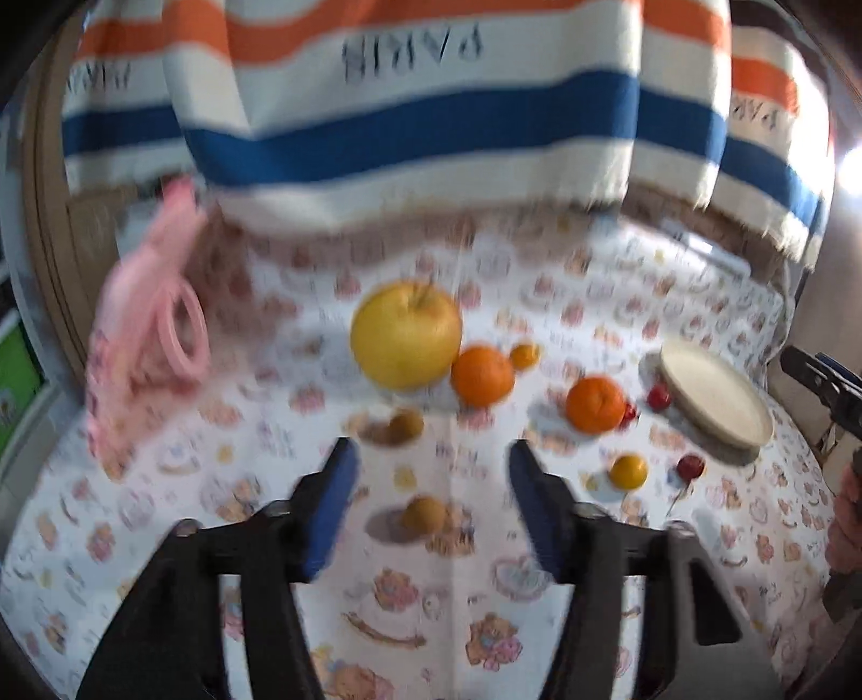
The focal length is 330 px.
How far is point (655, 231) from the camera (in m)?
0.334
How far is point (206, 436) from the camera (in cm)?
21.0
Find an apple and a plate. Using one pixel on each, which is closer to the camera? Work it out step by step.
Apple: pixel (405, 331), depth ≈ 22.6 cm
Plate: pixel (710, 390), depth ≈ 30.7 cm
Compare the depths: 22.6 < 30.7
Answer: apple
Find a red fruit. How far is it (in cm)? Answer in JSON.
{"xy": [660, 397], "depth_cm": 26.8}
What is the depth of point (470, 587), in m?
0.147
